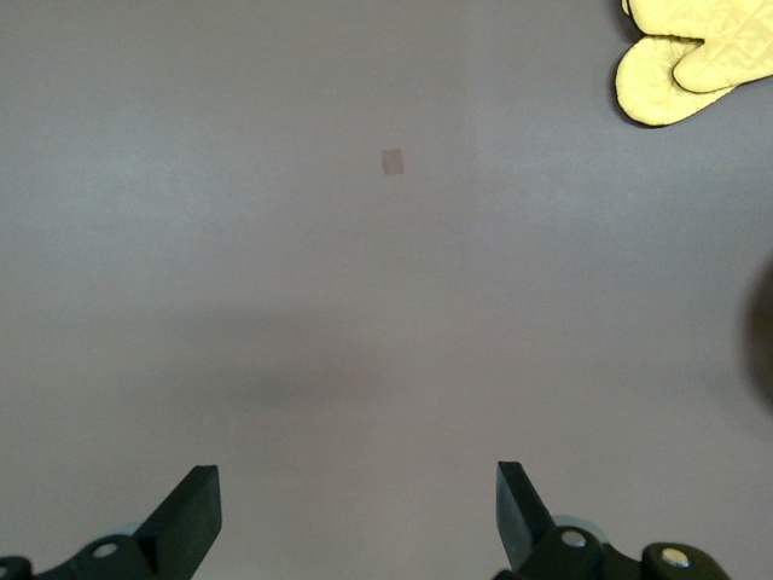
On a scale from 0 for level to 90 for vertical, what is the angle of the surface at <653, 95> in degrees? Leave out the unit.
1

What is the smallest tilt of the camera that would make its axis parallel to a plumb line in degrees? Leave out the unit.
9

